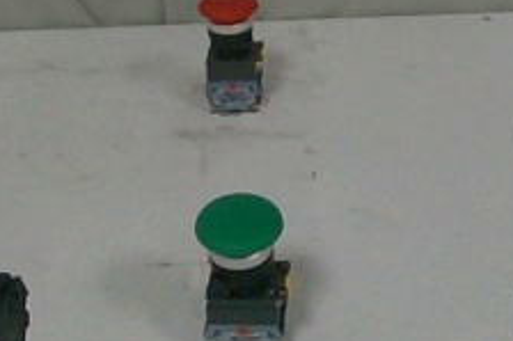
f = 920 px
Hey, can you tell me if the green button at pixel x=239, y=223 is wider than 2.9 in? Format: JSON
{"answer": false}
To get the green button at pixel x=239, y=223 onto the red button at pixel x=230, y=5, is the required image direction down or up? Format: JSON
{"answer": "up"}
